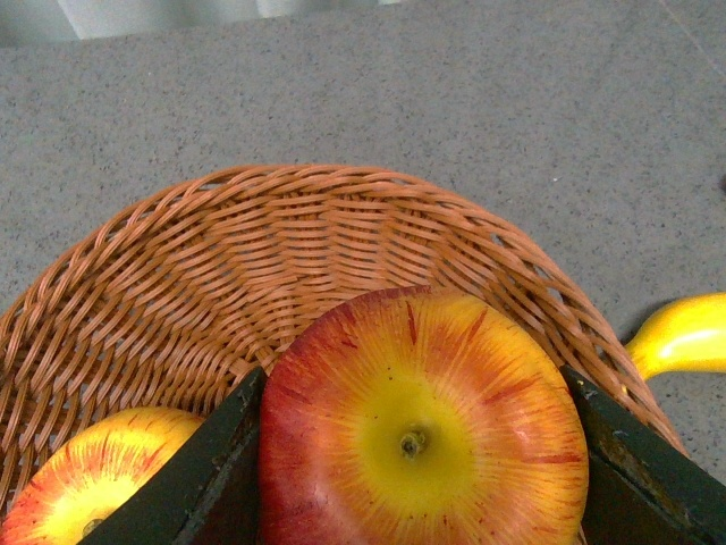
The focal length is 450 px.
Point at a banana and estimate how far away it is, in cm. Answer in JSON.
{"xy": [682, 337], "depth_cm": 20.6}
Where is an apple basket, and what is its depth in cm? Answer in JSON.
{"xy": [200, 283], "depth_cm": 21.0}
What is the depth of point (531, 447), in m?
0.07
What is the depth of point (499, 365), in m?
0.08
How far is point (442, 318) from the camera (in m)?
0.08
